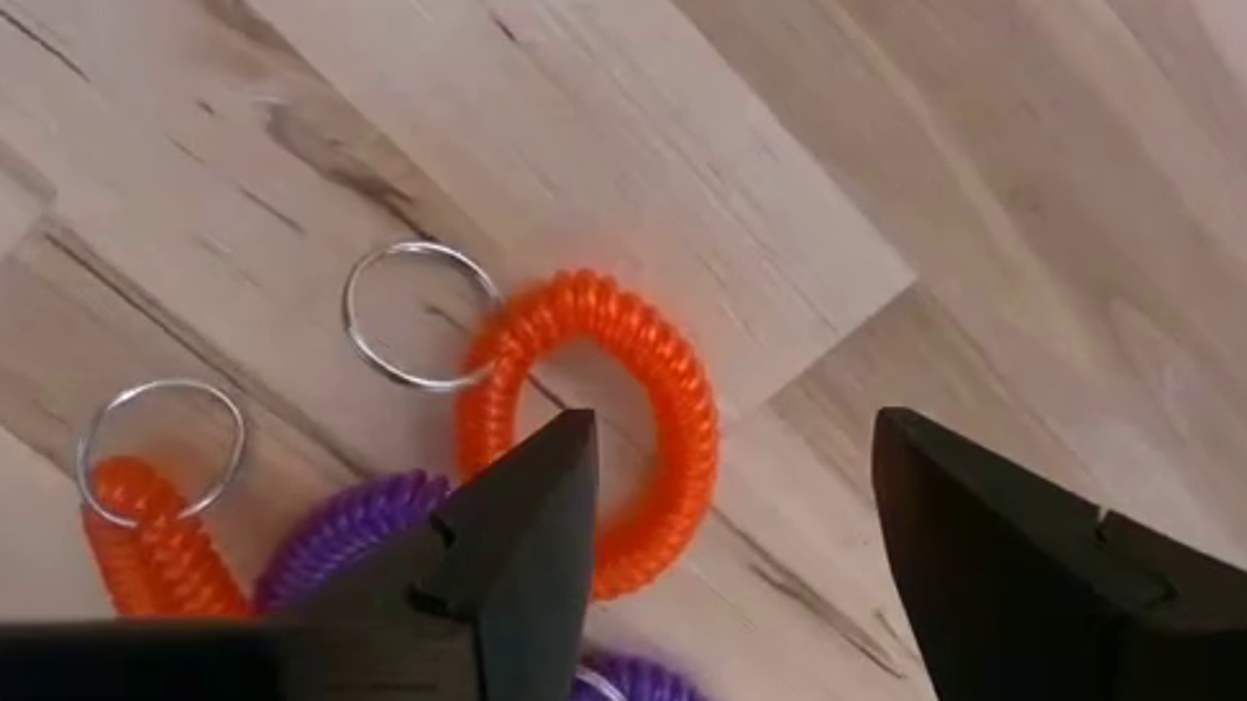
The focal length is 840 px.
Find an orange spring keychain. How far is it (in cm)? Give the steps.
Position in the image: (162, 569)
Endpoints: (83, 500), (219, 497)
Size in pixels = √((219 - 83)² + (500 - 497)²) = 136 px
True size ≈ 2.2 cm
Distance from the camera = focal length · true size / size in pixels = 840 · 2.2 / 136 = 13.6 cm
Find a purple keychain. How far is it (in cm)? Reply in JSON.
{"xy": [623, 684], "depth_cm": 15.0}
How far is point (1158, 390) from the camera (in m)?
0.129
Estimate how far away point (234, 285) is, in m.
0.134
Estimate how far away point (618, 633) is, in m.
0.152
